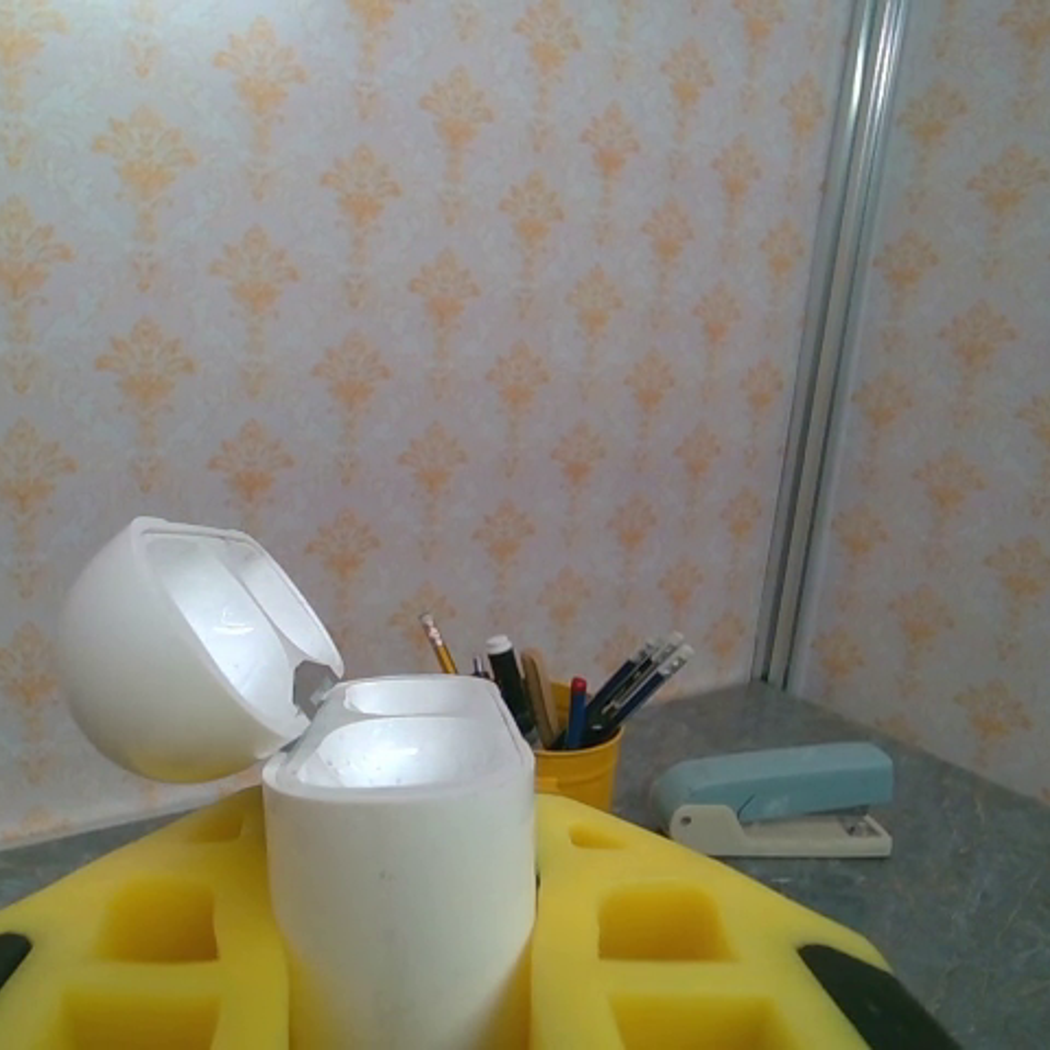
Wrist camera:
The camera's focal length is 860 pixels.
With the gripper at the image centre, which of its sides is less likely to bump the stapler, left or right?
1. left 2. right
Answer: 1. left
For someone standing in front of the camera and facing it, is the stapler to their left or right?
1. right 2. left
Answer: 2. left
